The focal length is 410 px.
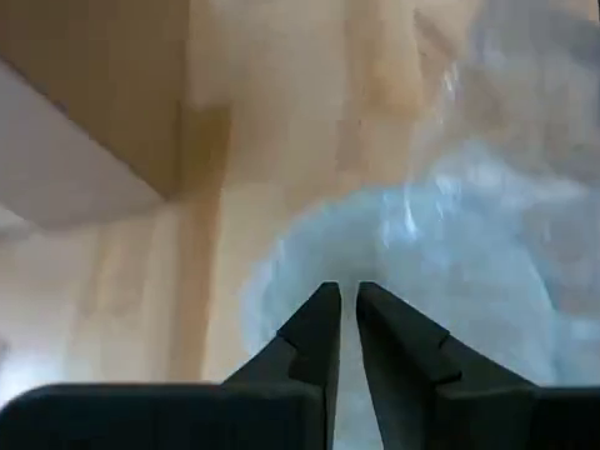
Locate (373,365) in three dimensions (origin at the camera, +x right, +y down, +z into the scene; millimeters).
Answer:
(16, 30, 86)

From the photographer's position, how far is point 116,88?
23.3cm

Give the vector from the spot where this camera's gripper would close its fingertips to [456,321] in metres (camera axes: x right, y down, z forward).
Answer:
(0.068, 0.030, 0.097)

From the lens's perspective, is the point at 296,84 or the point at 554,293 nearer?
the point at 554,293

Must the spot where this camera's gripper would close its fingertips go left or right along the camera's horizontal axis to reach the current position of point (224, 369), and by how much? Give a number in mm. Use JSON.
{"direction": "left", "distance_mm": 56}

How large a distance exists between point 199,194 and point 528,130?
21.1 cm

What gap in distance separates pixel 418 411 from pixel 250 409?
3.8cm

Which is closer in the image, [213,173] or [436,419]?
[436,419]

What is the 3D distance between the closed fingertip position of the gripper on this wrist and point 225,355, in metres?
0.146

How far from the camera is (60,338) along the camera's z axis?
10.27 inches

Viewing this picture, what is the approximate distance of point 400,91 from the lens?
0.276 metres

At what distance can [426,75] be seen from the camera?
27.7 centimetres

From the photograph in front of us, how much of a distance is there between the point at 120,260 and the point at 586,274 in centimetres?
27.6

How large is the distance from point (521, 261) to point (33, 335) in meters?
0.301

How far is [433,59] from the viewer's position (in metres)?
0.281

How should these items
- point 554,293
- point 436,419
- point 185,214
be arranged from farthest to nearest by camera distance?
point 185,214, point 554,293, point 436,419

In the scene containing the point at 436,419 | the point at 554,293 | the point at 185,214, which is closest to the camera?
the point at 436,419

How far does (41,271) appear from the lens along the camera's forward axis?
28.4 cm

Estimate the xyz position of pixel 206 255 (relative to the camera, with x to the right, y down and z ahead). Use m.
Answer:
(-0.059, 0.020, 0.260)

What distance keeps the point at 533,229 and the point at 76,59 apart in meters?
0.249

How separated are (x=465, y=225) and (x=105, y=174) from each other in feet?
0.692

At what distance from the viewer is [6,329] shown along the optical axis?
27.4cm

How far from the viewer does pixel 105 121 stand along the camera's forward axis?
8.68 inches

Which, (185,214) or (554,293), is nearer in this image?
(554,293)

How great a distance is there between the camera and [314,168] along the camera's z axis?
0.267 metres

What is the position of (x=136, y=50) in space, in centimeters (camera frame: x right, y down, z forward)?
(-10.4, -11.1, 26.0)

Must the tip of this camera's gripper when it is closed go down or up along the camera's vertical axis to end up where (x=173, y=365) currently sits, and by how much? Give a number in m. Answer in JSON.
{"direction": "down", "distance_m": 0.062}
